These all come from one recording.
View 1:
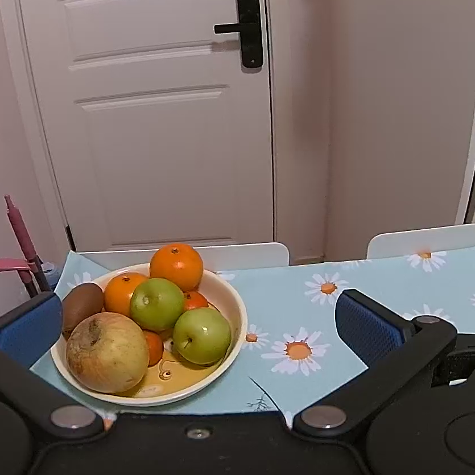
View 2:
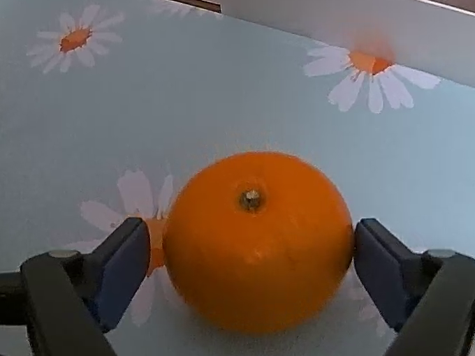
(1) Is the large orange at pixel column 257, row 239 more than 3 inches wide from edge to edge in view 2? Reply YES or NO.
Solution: NO.
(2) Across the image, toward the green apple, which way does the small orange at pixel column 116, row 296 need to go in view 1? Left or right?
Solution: Right.
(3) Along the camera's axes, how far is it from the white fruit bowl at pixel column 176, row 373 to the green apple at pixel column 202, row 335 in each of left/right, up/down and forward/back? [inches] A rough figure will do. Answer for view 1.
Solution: Right: 1 inch, up: 2 inches, back: 1 inch.
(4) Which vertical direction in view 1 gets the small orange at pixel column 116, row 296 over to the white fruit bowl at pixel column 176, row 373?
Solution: Down.
